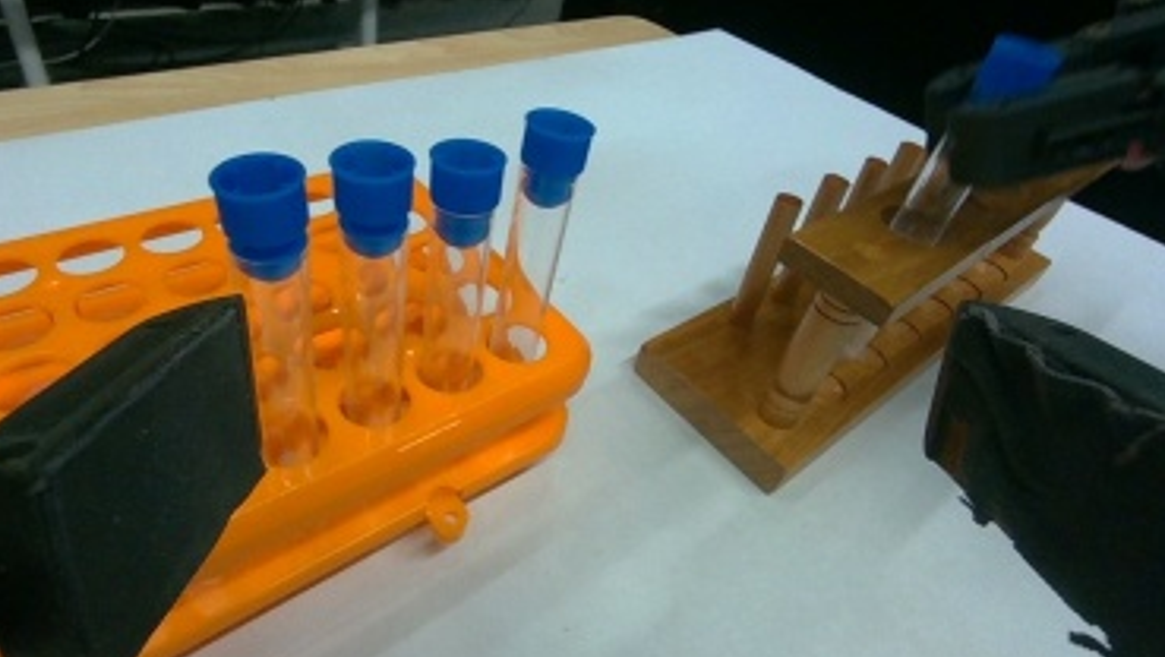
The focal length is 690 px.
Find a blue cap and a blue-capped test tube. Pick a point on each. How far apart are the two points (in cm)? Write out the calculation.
Blue cap: pixel (260, 178), depth: about 12.4 cm
Blue-capped test tube: pixel (370, 162), depth: about 13.5 cm
Gap across the image: about 1.8 cm
Depth gap = 13.5 - 12.4 = 1.1 cm
Total distance = sqrt(gap across the image^2 + depth gap^2) = sqrt(1.8^2 + 1.1^2) = 2.1 cm
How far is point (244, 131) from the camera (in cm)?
35.7
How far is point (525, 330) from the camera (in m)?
0.190
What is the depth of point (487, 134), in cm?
39.6
